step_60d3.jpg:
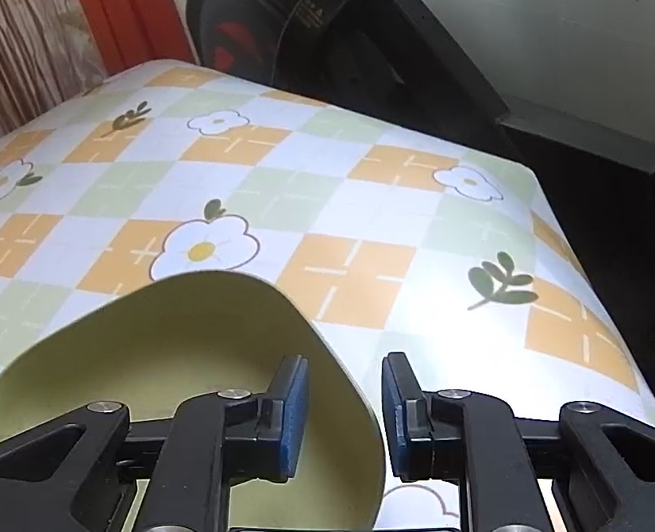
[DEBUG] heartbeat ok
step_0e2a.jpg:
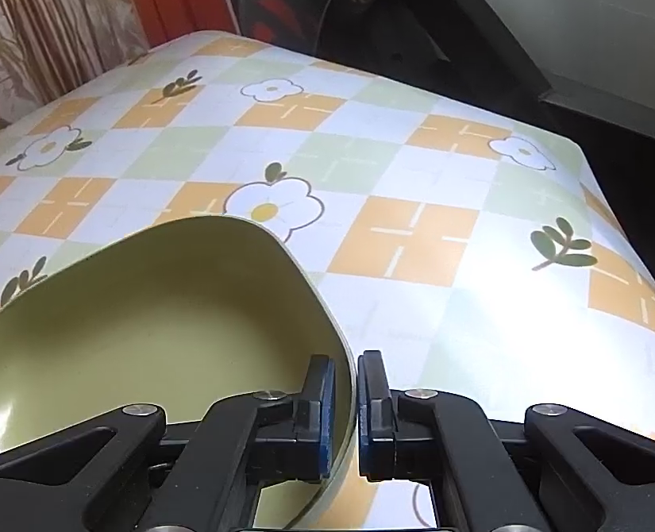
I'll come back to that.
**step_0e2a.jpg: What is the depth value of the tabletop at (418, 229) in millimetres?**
About 270 millimeters

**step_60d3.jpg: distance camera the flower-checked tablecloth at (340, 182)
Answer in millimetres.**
About 326 millimeters

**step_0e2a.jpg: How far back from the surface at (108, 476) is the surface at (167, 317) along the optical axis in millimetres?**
About 128 millimeters

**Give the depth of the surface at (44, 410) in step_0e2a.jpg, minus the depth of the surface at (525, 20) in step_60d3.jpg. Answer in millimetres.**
-553 millimeters

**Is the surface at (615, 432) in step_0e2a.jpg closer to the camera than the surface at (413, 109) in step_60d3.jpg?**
Yes

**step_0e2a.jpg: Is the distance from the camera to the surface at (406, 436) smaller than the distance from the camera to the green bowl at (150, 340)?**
Yes

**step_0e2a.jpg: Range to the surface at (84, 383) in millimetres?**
About 190 millimeters

